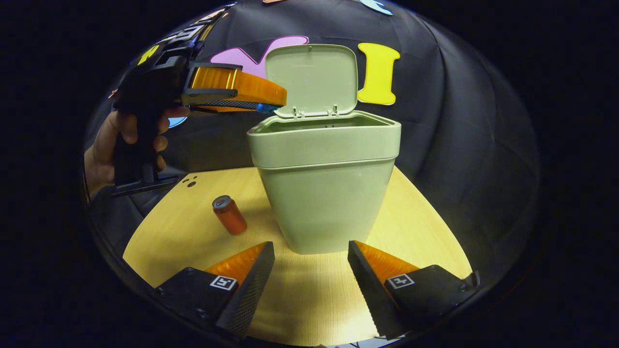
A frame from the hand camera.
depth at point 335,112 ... 30.5 cm
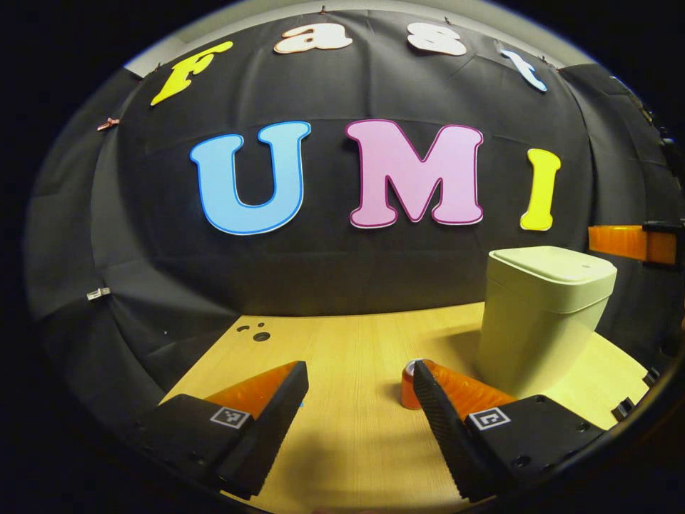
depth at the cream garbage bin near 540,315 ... 19.4 cm
